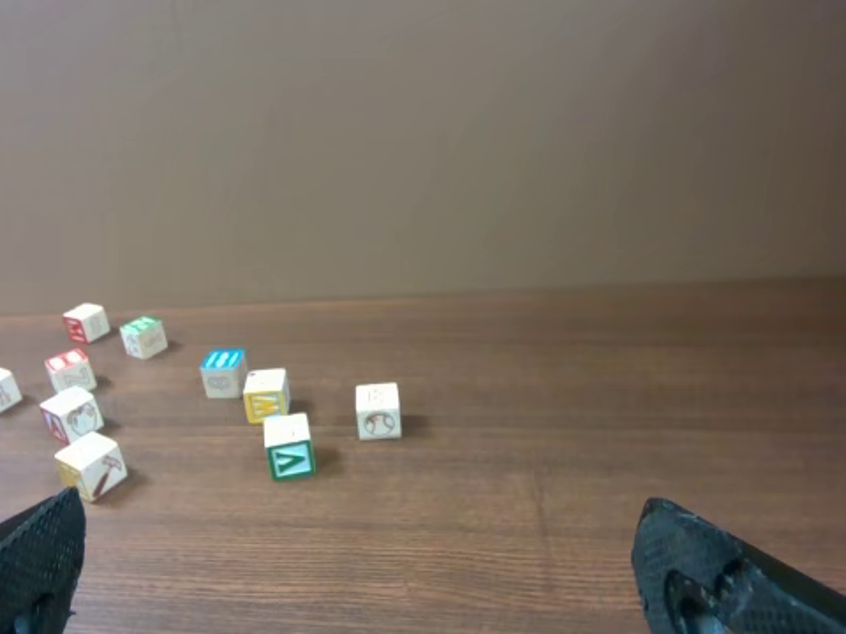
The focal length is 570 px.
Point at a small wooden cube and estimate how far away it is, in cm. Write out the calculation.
Pixel: (92, 465)
Endpoints: (63, 483), (119, 450)
Apparent size = √((119 − 63)² + (483 − 450)²) = 65 px
Actual size ≈ 4.1 cm
Distance from the camera = focal length × actual size / apparent size = 570 × 4.1 / 65 = 36.0 cm
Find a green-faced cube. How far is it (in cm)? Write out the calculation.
Pixel: (288, 446)
Endpoints: (283, 416), (294, 477)
Apparent size = √((294 − 283)² + (477 − 416)²) = 62 px
Actual size ≈ 4.0 cm
Distance from the camera = focal length × actual size / apparent size = 570 × 4.0 / 62 = 36.8 cm
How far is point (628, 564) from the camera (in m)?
0.29
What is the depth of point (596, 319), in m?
0.54
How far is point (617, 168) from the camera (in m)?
0.55
